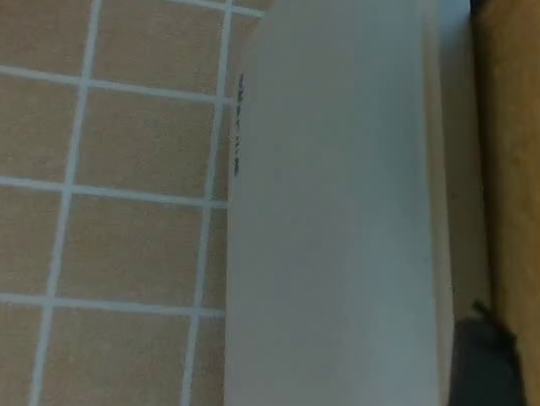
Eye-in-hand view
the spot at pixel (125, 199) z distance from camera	32 cm
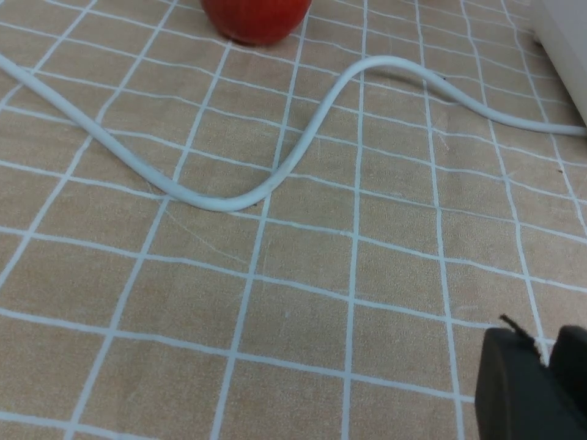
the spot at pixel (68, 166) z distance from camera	26 cm
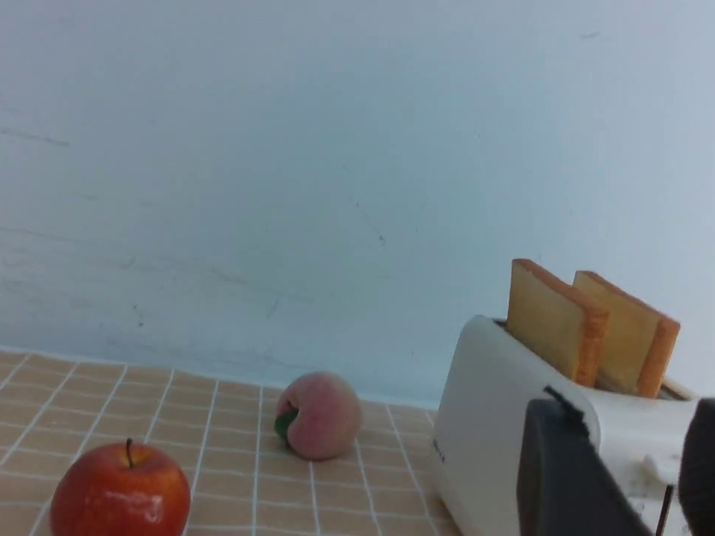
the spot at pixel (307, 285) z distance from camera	70 cm
